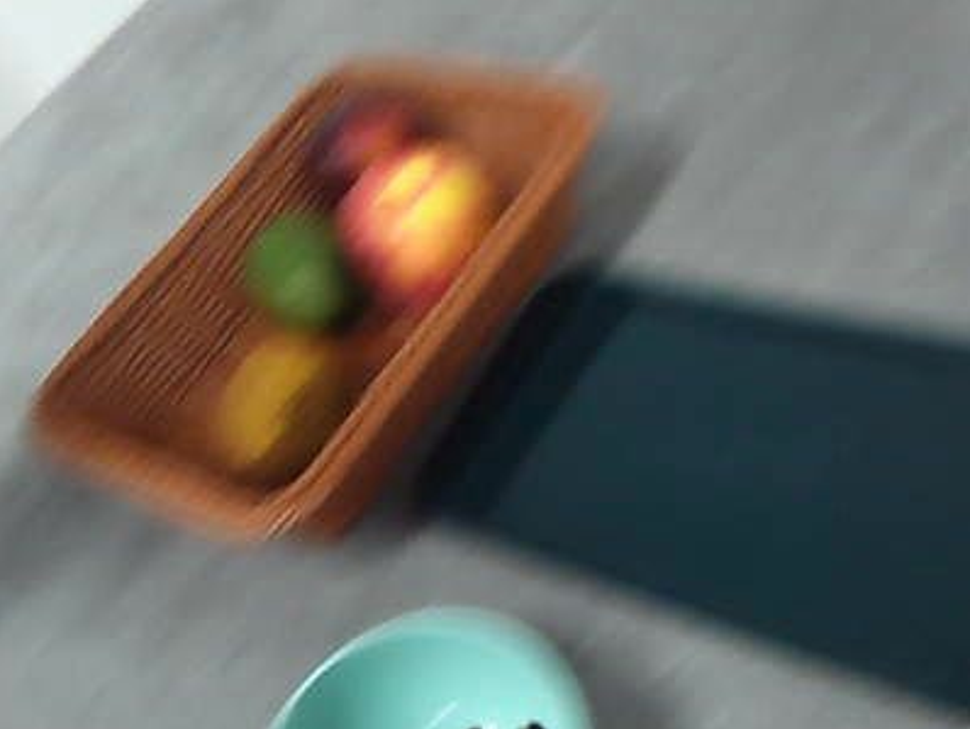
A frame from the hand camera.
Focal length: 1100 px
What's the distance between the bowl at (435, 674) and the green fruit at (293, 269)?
22.6 centimetres.
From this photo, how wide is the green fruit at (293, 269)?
4.8 centimetres.
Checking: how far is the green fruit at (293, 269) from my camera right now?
53.6 centimetres.
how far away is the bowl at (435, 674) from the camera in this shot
42.3 centimetres.
